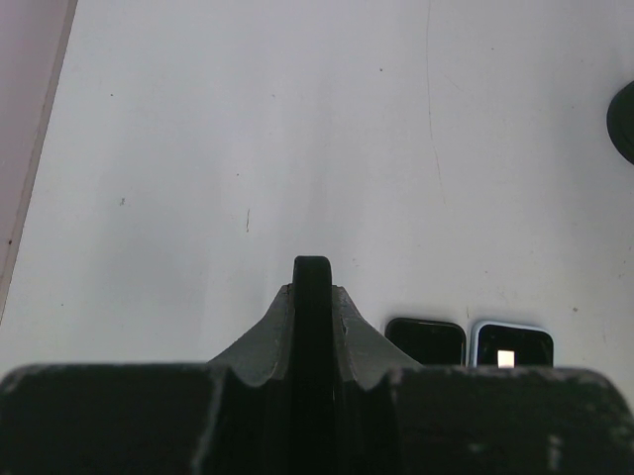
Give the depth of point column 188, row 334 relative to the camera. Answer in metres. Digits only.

0.386

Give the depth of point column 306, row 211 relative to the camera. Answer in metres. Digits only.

0.407

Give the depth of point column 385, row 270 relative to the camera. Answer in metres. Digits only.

0.392

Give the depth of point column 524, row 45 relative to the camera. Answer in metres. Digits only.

0.437

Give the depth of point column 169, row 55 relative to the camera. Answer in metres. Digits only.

0.450

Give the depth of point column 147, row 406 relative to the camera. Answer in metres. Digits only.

0.032

